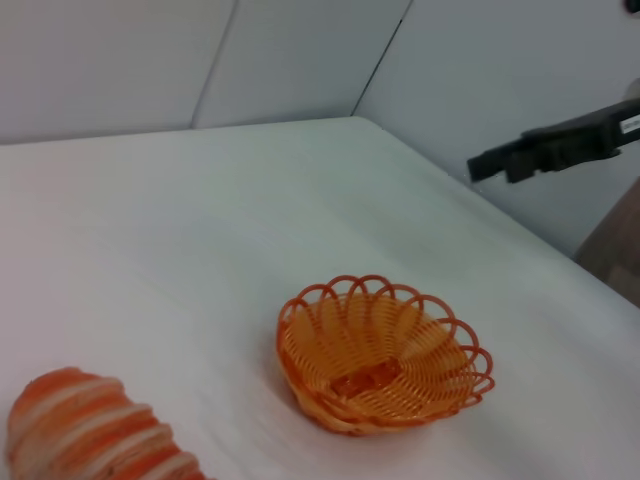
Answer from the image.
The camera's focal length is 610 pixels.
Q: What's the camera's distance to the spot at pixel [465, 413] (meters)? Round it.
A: approximately 0.45 meters
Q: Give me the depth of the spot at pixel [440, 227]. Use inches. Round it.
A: approximately 28 inches
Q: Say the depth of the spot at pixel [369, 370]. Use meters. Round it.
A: approximately 0.43 meters
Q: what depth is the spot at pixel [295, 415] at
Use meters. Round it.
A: approximately 0.37 meters
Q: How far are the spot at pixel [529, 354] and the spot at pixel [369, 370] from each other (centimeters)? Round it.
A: approximately 21 centimeters
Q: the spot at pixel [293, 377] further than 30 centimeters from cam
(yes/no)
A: yes
